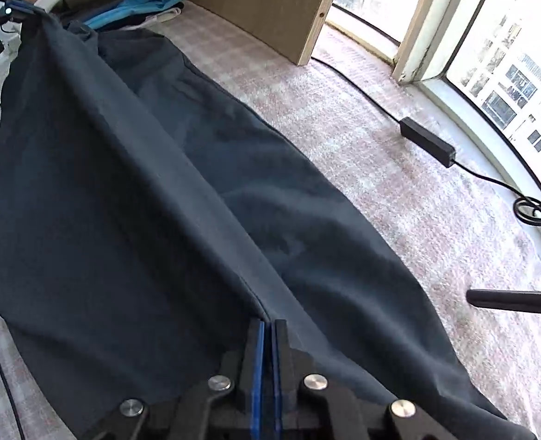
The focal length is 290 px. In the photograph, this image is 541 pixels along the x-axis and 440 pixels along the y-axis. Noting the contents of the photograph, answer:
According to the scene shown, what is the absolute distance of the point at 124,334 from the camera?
0.144 m

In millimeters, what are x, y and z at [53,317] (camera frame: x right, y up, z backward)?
(-142, -59, -138)

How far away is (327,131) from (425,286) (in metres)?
0.173

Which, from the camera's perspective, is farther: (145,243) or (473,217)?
(473,217)

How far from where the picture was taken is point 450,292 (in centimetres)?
20.8

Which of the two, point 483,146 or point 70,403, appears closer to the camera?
point 70,403

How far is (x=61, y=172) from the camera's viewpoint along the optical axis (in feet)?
0.552

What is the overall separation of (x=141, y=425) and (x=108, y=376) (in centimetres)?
11.0

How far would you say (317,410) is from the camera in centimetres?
6.3

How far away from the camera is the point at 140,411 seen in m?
0.056

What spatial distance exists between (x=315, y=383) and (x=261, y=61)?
351mm

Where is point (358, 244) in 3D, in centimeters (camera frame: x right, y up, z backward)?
(6.2, -1.7, -19.5)

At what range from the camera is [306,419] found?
61 mm

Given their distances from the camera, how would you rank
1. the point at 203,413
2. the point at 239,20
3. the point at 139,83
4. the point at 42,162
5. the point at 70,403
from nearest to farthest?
the point at 203,413, the point at 70,403, the point at 42,162, the point at 139,83, the point at 239,20

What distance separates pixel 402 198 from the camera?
0.247 meters

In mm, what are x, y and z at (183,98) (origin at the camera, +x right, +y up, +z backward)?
(-82, 119, -250)

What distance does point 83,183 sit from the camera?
0.168 m

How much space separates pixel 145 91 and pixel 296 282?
226 mm

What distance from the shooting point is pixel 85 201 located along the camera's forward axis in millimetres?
167

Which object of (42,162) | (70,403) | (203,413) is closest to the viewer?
(203,413)

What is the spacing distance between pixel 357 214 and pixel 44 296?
23.5 centimetres

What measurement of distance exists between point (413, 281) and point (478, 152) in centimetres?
21.7

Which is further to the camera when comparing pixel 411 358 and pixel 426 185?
pixel 426 185
